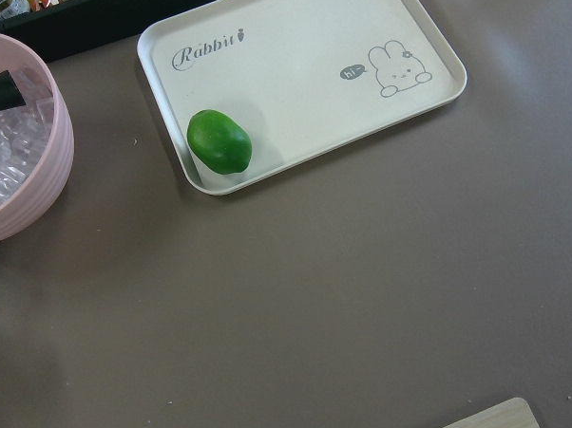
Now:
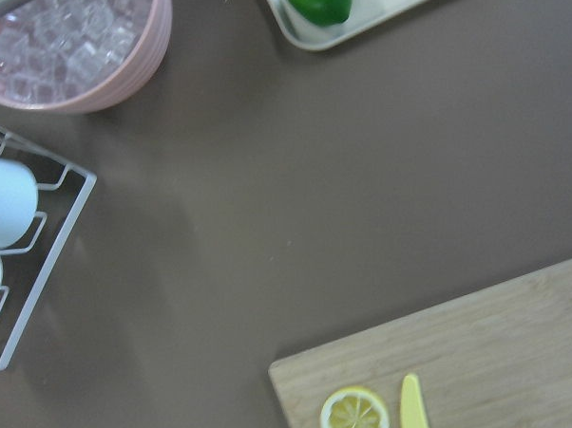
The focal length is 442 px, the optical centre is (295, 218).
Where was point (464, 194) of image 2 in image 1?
[320, 408]
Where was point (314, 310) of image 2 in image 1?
out of view
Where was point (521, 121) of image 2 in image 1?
[372, 332]
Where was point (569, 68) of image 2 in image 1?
[412, 281]
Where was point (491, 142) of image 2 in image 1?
[346, 353]
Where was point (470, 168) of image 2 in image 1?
[326, 380]
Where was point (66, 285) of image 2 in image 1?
out of view
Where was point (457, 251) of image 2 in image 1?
out of view
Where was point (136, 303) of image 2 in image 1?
out of view
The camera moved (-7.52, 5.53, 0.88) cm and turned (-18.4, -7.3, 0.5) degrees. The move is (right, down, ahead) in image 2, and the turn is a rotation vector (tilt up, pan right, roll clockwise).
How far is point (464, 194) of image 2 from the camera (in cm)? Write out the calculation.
Same point in image 1: (320, 408)
Lens distortion: small
With the camera's turn undone = (320, 408) rotated by (18.4, 7.3, -0.5) degrees = (374, 257)
Parallax in x = 374 − 464 = -90 px
Pixels from centre = 374 − 295 = 79 px
Depth = (focal length × move right − pixels from centre × move ahead) / parallax = (442 × (-7.52) − 79 × 0.88) / (-90) = (-3323.84 − 69.52) / (-90) = -3393.36 / (-90) = 37.7 cm
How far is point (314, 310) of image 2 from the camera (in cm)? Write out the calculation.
Same point in image 1: out of view, so can't triangulate
Depth ≈ 39.9 cm
